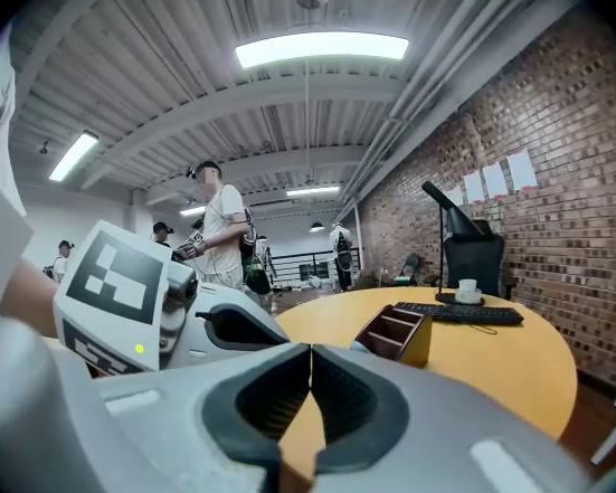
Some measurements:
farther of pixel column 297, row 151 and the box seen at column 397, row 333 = Pixel column 297, row 151
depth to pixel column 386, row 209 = 3.35 m
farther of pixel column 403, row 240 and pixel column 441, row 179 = Pixel column 403, row 240
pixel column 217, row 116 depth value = 1.59 m
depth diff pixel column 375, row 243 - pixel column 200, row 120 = 2.60 m
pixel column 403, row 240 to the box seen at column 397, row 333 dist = 3.01 m
